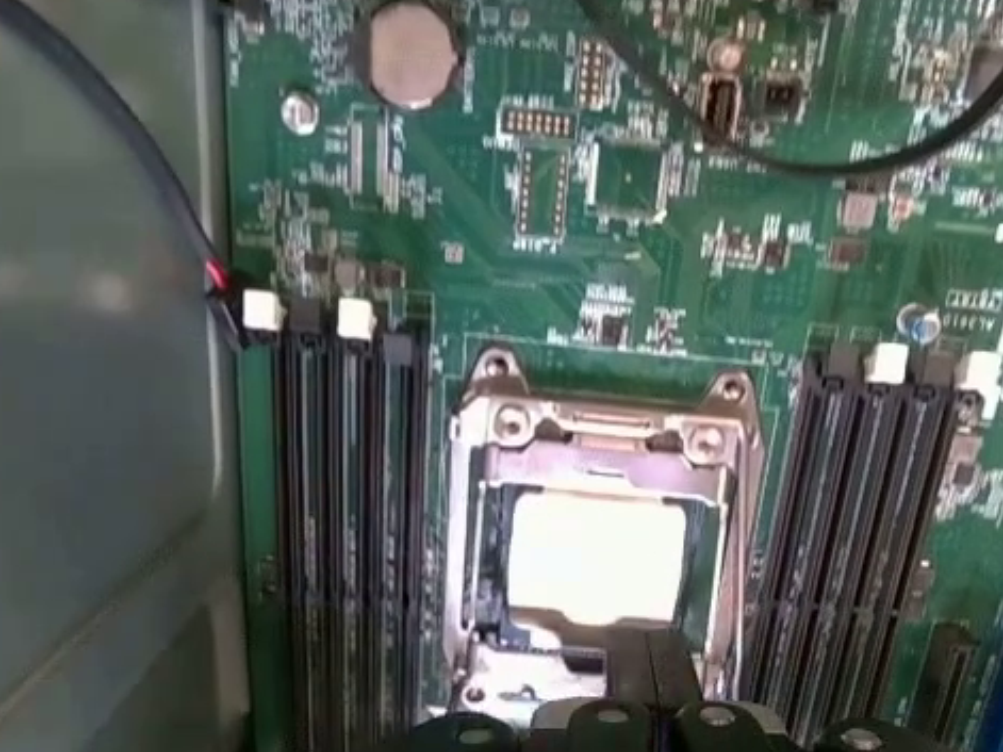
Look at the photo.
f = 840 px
In a mirror-image copy of this photo, is the coin battery at (414,56) to the left or right of the cpu?
Answer:
Right.
Once the picture is given a quarter turn to the right, is the coin battery at (414,56) positioned lower or higher than the socket?
Answer:
Higher.
